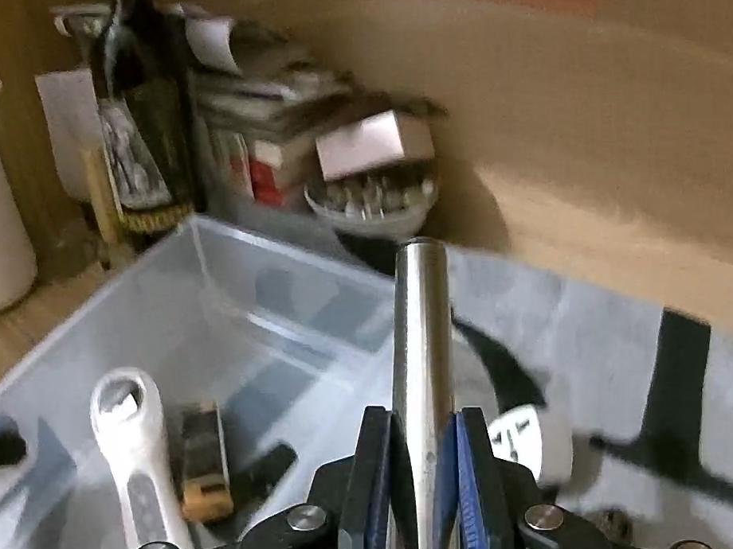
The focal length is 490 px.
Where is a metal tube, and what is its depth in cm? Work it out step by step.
Pixel: (423, 482)
Opposite edges: (396, 425), (451, 423)
Size in pixels = sqrt((451 - 396)^2 + (425 - 423)^2) = 55 px
Physical size ≈ 1.3 cm
Distance = focal length * physical size / size in pixels = 490 * 1.3 / 55 = 11.6 cm
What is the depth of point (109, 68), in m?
0.264
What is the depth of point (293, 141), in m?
0.360
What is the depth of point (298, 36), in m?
0.402
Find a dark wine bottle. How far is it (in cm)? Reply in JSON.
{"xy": [144, 80], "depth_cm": 27.4}
